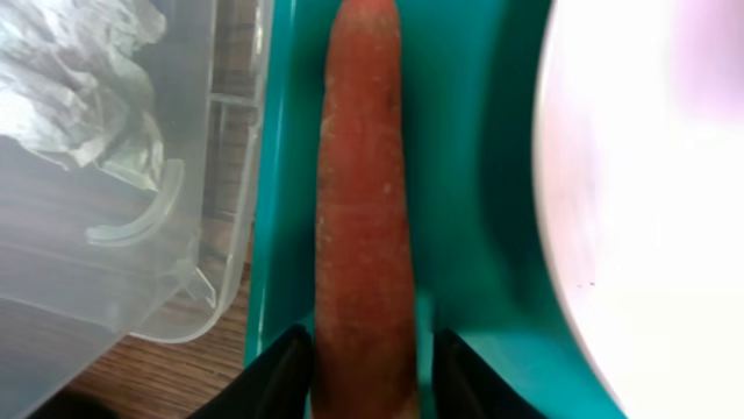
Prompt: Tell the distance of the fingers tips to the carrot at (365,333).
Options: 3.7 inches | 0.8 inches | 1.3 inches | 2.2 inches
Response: 0.8 inches

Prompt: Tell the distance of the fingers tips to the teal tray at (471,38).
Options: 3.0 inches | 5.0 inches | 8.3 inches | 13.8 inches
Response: 3.0 inches

